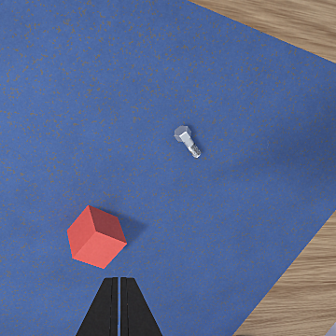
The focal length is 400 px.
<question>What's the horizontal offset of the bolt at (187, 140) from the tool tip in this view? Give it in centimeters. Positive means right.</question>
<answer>+4.5</answer>
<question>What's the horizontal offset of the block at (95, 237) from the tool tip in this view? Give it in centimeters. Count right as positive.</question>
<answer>-1.6</answer>
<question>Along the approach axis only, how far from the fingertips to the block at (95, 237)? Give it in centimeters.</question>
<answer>10.6</answer>
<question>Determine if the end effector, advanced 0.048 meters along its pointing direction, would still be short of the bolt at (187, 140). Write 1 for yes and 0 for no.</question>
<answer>1</answer>
